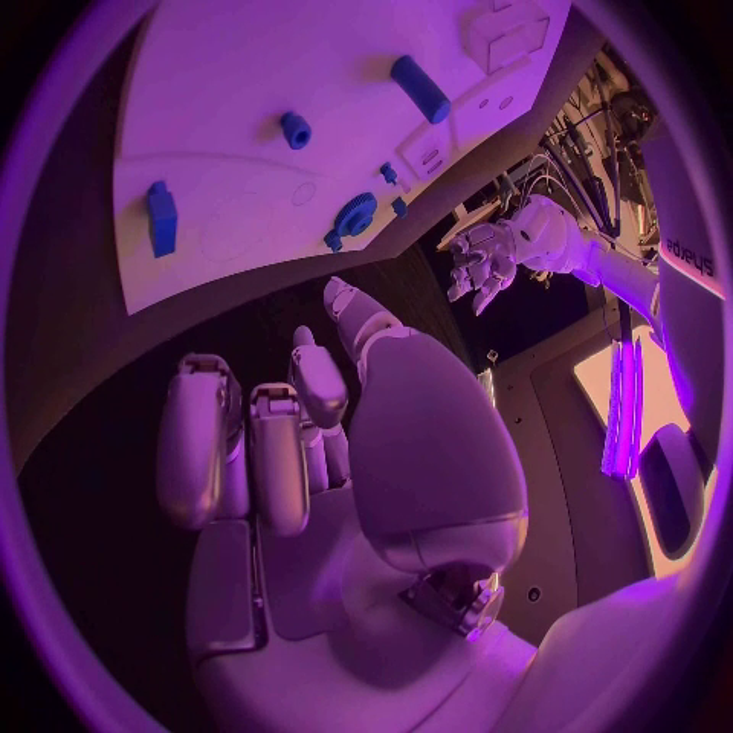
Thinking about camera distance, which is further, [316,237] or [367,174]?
[316,237]

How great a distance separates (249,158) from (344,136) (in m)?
0.073

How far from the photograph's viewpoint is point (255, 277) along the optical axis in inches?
8.96

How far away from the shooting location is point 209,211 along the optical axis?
0.325 ft

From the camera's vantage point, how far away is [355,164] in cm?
15.8

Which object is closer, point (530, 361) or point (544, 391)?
point (544, 391)

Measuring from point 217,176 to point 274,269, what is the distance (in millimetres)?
169

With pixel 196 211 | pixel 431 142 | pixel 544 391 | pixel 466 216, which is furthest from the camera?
pixel 544 391

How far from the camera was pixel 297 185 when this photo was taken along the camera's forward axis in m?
0.139

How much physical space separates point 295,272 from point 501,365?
3.101 meters

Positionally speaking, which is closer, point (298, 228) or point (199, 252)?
point (199, 252)

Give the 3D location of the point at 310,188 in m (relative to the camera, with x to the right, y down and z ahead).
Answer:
(-0.045, -0.127, 0.154)

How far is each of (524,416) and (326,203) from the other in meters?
2.394

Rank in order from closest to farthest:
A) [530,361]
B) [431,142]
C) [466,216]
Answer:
[431,142]
[466,216]
[530,361]

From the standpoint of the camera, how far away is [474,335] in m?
2.539

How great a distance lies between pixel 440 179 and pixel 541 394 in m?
2.386

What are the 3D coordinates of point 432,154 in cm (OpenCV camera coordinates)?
(8.9, -21.1, 19.5)

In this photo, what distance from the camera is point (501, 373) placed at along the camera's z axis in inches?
95.97

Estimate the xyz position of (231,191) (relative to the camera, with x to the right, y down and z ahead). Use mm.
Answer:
(-84, -91, 100)

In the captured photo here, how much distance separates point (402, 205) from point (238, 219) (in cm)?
24.7

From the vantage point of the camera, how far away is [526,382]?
202.1cm

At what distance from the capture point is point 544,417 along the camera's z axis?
1529 mm

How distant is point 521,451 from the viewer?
4.874 ft
